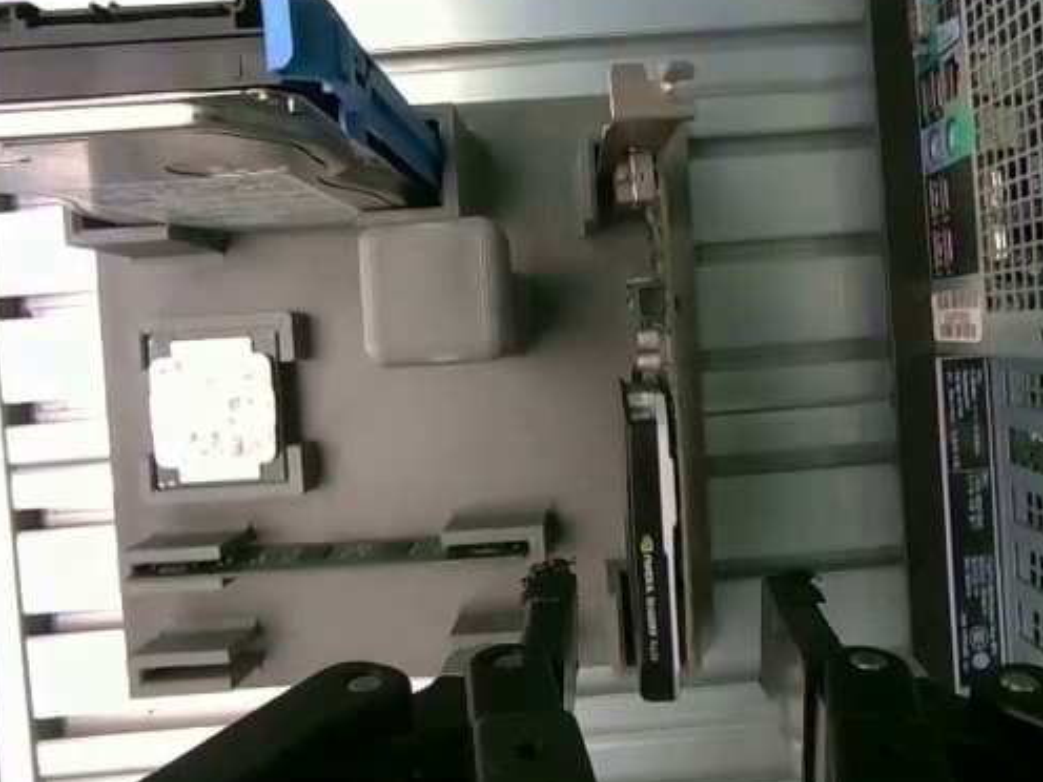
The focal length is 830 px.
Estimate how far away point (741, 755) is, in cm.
31.4
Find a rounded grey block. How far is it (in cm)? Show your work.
Position in the image: (436, 286)
Edge pixels: (360, 295), (511, 288)
Size in pixels = √((511 − 360)² + (295 − 288)²) = 151 px
True size ≈ 3.0 cm
Depth = focal length × true size / size in pixels = 830 × 3.0 / 151 = 16.5 cm
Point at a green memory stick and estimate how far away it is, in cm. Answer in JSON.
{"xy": [333, 553], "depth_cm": 28.8}
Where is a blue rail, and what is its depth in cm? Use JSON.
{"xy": [341, 78], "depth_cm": 16.0}
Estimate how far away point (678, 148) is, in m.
0.306
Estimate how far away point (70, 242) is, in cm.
26.2
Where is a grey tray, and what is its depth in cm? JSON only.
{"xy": [480, 469], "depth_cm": 30.5}
